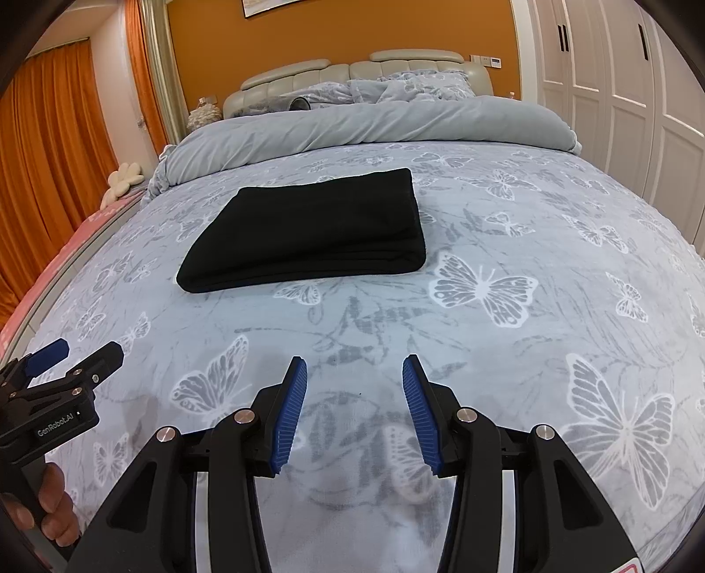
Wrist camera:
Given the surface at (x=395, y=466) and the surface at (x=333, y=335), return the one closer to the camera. The surface at (x=395, y=466) sits closer.
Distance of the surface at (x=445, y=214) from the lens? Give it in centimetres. Maybe 36.7 cm.
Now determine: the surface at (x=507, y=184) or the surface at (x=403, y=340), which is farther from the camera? I'd go with the surface at (x=507, y=184).
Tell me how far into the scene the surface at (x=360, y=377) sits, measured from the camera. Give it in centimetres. It's roughly 20.1 cm from the lens.
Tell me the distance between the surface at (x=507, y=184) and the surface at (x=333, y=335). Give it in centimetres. Straight line: 45.3 cm.
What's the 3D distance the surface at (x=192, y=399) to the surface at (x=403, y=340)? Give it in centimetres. I'd say 19.4 cm.
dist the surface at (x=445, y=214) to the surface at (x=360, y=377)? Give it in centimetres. I'd say 27.5 cm.
